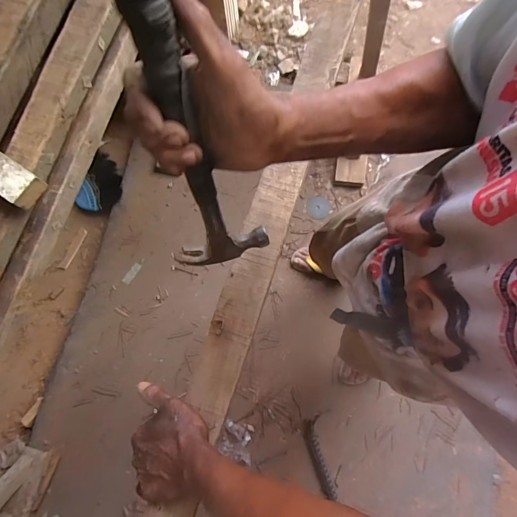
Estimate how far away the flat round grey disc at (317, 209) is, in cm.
138.2
